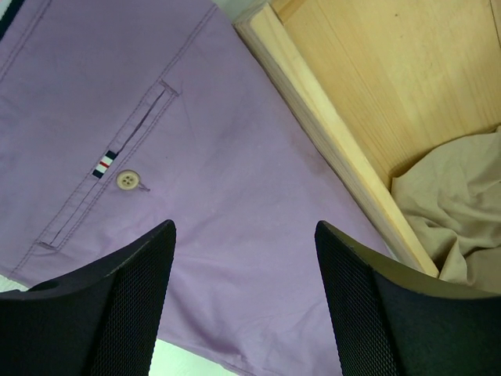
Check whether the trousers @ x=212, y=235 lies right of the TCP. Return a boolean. false
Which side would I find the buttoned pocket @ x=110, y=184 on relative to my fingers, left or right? left
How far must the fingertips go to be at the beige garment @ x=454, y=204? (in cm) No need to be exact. ~32cm
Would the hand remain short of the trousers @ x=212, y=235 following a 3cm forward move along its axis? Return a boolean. true
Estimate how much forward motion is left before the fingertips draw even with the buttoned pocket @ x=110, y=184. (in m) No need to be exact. ~0.06m
